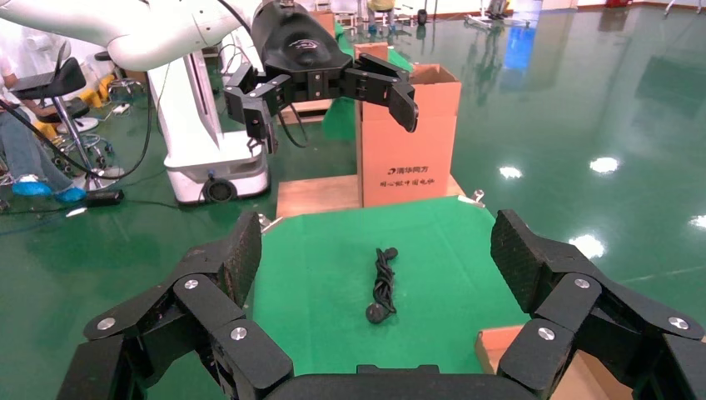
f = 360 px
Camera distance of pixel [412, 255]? 0.818 m
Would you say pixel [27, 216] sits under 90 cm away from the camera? no
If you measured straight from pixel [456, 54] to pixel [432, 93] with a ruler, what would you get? 3.673 m
